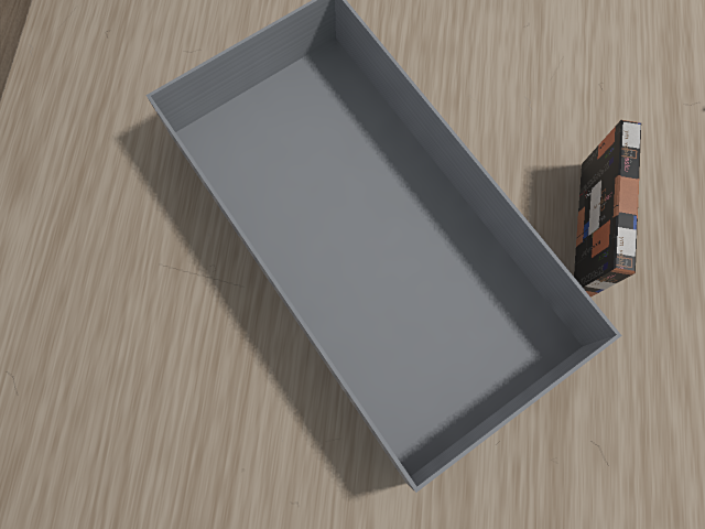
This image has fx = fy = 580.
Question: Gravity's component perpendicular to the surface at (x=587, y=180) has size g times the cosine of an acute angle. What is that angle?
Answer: 90°

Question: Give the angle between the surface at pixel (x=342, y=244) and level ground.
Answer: 0°

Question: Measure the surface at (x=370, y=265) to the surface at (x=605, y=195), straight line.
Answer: 11.9 centimetres

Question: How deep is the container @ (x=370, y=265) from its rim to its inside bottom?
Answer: 3.8 centimetres

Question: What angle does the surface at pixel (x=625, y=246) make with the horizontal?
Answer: 0°

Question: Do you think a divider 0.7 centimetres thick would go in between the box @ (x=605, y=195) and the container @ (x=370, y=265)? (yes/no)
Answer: yes

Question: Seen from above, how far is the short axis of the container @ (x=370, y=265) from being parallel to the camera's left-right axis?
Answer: 37°

